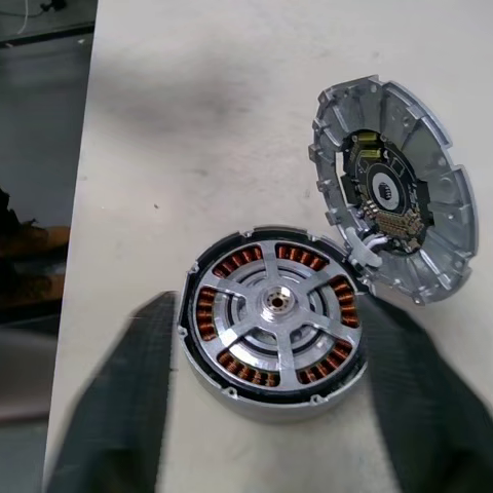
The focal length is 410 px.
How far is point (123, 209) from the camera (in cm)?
25.0
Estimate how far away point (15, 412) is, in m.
0.352
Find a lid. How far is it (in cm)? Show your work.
Location: (403, 211)
Edges: (360, 79), (429, 301)
Size in the image = sqrt((429 - 360)**2 + (301 - 79)**2) = 232 px
Actual size ~ 8.0 cm
Depth = focal length * actual size / size in the image = 410 * 8.0 / 232 = 14.1 cm
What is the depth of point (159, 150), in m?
0.283
